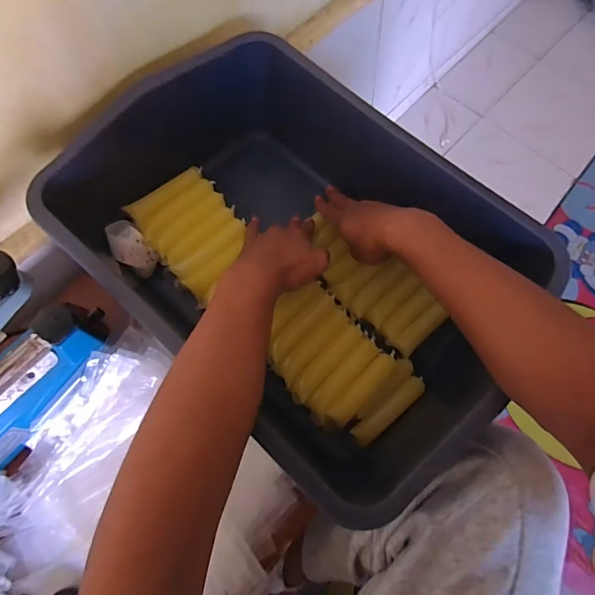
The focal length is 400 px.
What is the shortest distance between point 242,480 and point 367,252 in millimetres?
293

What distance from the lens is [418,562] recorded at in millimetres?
380

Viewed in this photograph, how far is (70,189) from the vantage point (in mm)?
443

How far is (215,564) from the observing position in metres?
0.424

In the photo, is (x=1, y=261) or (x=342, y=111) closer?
(x=1, y=261)

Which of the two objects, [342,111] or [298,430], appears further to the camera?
[342,111]

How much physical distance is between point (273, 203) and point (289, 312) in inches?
8.42

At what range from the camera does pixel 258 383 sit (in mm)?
330

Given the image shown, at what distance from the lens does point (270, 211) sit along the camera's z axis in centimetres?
62.0

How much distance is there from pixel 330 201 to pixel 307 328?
18.7 cm

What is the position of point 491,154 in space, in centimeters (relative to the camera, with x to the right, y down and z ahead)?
(50.9, -37.3, 104.5)

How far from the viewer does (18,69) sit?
0.396 meters

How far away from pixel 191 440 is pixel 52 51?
1.357 ft

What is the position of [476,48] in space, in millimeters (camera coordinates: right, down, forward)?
(515, -715, 1148)

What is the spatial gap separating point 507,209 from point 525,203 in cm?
67.3

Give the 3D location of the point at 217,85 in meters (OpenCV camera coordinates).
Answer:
(-0.103, -0.275, 0.517)

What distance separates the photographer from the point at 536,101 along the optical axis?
3.834 feet

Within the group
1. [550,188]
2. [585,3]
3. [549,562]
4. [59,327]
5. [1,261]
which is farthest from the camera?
[585,3]

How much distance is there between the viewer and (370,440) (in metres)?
0.461

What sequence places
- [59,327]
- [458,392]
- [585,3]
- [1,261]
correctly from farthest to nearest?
[585,3] > [458,392] > [59,327] > [1,261]

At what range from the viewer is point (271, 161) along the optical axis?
1.938 ft

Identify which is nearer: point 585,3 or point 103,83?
point 103,83

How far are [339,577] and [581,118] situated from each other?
129.7cm
